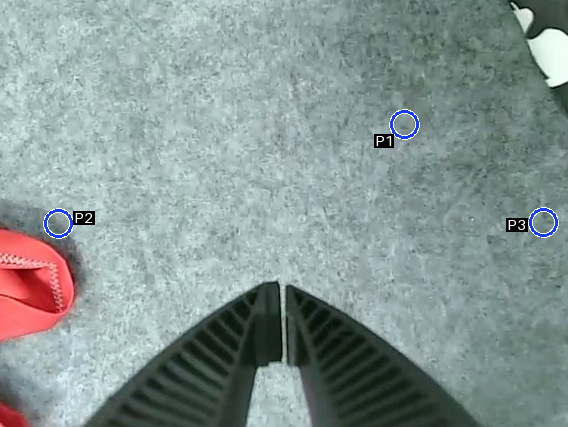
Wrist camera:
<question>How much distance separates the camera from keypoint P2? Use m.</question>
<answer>around 0.251 m</answer>
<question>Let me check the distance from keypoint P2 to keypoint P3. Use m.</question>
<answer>around 0.221 m</answer>
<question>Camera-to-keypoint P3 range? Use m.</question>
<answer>around 0.223 m</answer>
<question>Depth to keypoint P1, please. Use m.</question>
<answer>around 0.224 m</answer>
